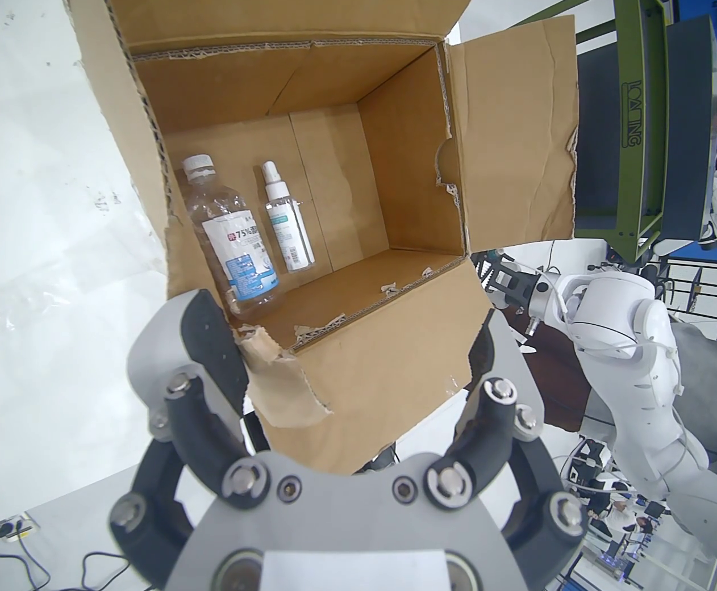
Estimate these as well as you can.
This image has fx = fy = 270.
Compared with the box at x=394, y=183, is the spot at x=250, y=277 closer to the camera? yes
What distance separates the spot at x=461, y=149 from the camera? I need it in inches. approx. 11.9 inches
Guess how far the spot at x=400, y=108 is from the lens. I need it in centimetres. approx. 33.3 centimetres
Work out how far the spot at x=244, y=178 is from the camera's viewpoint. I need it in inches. approx. 12.7 inches
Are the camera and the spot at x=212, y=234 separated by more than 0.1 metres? yes
